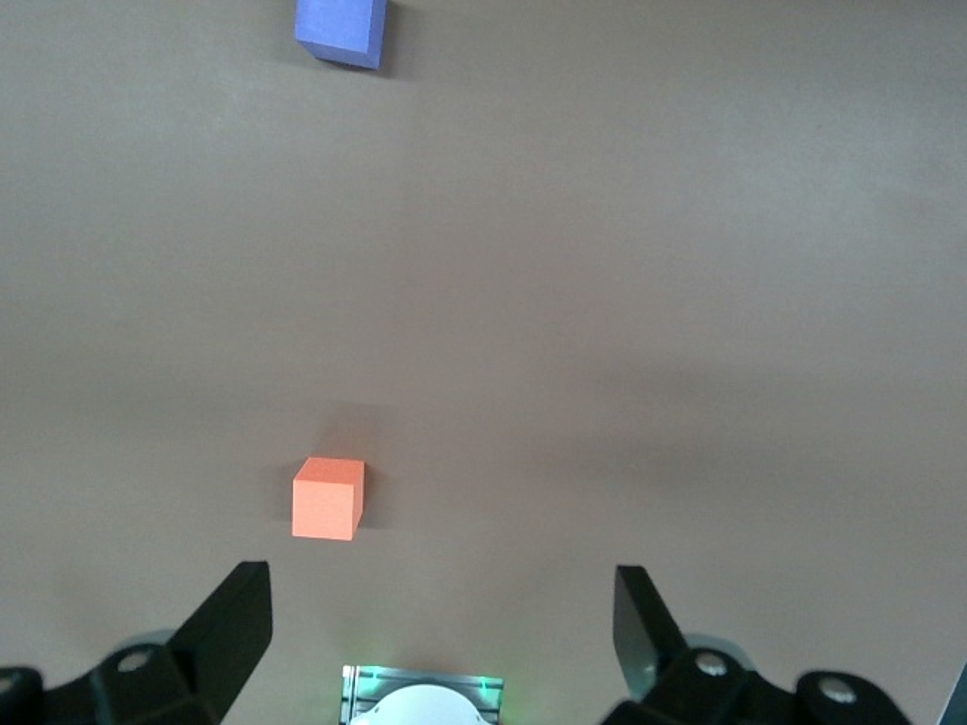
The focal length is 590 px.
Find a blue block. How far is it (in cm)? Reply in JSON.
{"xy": [340, 30], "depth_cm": 47.1}
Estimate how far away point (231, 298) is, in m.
0.584
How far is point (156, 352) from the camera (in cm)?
59.6
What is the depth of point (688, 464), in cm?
64.4
